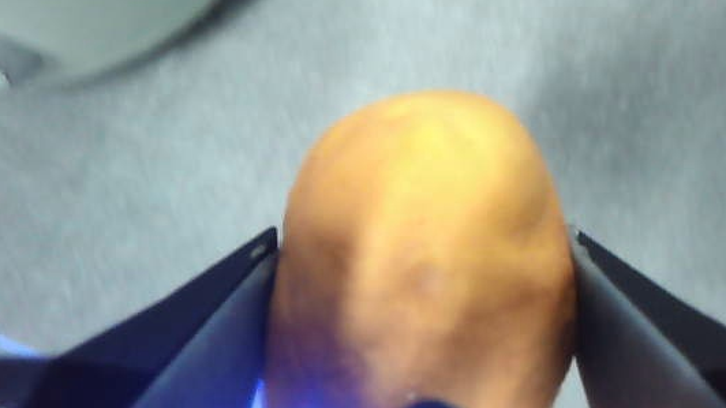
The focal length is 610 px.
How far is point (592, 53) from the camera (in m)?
0.30
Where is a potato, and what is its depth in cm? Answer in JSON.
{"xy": [416, 264], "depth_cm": 9.2}
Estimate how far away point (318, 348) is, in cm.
9.7
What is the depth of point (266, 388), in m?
0.11
